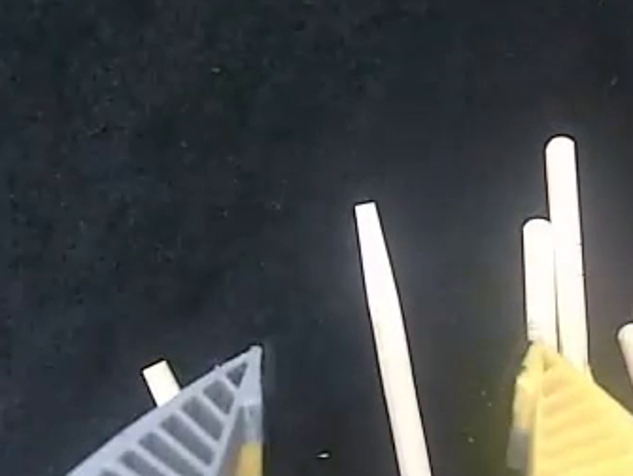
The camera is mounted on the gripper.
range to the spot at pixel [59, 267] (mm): 163
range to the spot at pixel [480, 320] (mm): 168
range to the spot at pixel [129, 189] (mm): 165
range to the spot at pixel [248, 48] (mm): 168
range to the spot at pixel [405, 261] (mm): 168
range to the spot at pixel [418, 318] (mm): 168
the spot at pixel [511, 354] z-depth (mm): 169
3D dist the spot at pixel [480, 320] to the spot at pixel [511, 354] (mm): 9
